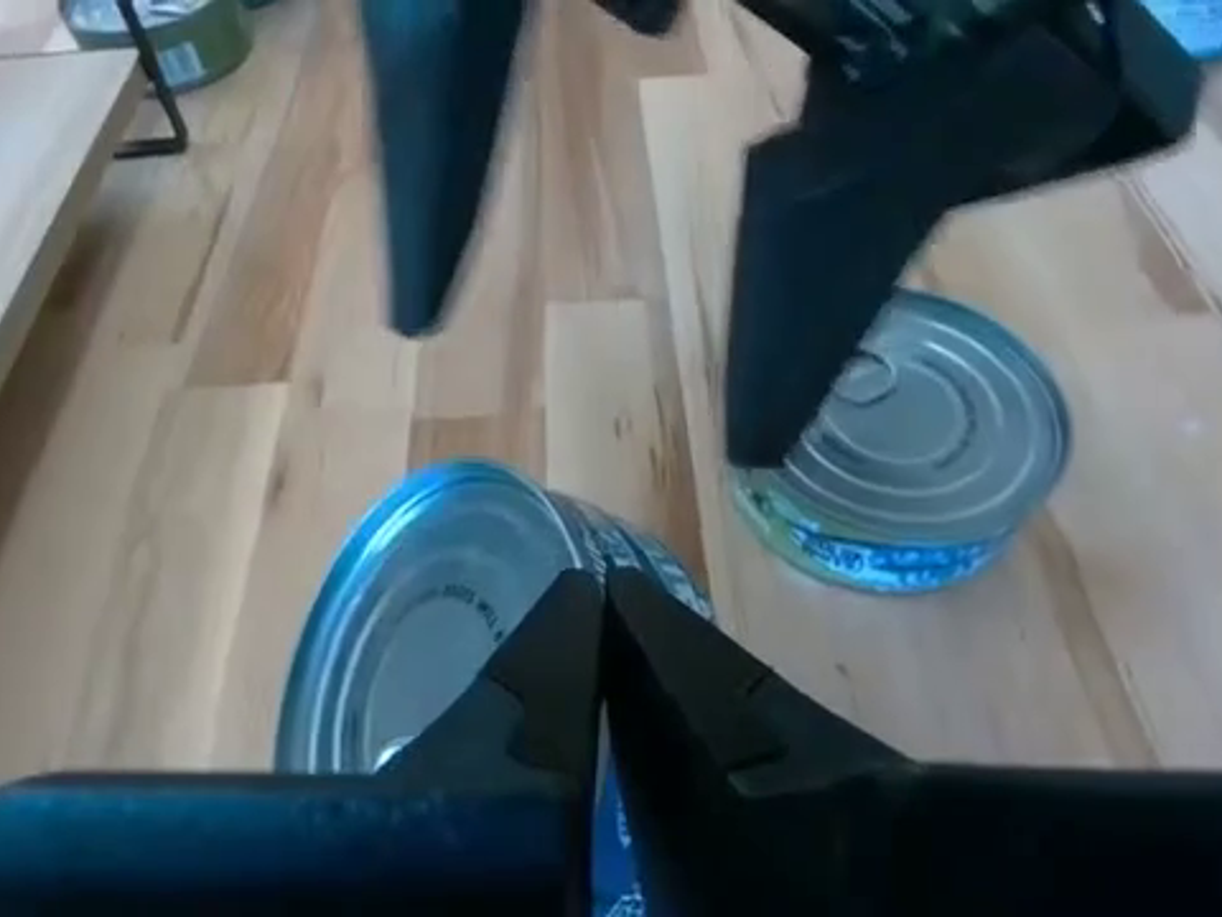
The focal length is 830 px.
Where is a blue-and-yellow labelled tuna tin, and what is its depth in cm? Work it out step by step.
Pixel: (917, 475)
Edge pixels: (813, 572), (1022, 342)
Span in the image = √((1022 − 813)² + (572 − 342)²) = 311 px
Real span ≈ 8.5 cm
Distance from the camera = focal length × real span / span in the image = 830 × 8.5 / 311 = 22.7 cm
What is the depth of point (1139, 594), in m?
0.21
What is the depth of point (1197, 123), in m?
0.33
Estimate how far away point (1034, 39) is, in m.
0.12
